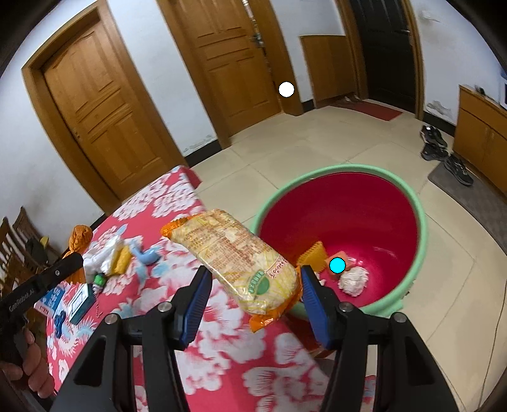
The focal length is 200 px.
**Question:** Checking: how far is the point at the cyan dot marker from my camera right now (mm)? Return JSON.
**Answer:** {"estimate_mm": 395}

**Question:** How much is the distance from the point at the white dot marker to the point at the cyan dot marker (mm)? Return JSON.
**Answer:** {"estimate_mm": 1968}

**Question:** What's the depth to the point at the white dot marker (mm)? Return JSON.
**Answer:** {"estimate_mm": 1689}

